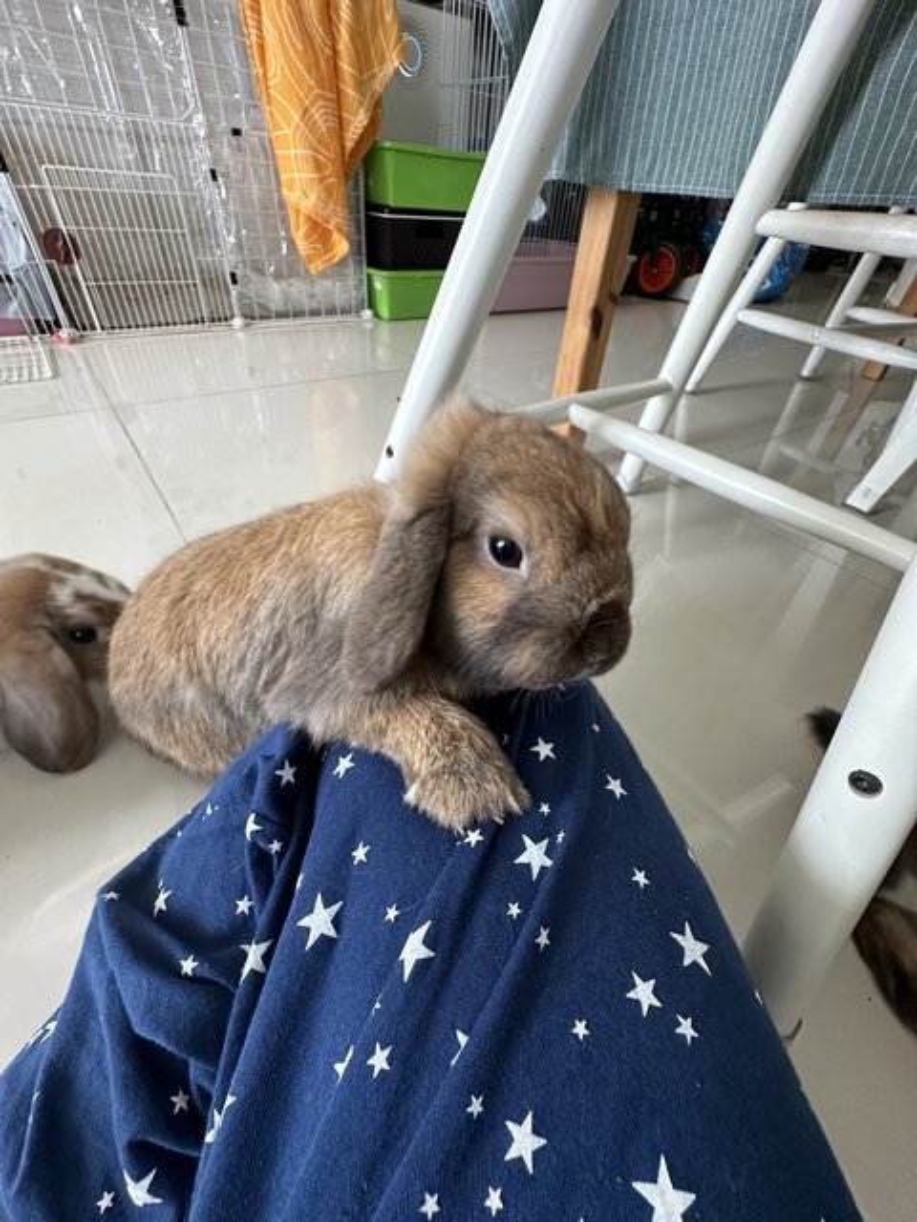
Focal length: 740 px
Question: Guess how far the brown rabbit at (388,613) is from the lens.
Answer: Somewhere near 22.1 cm.

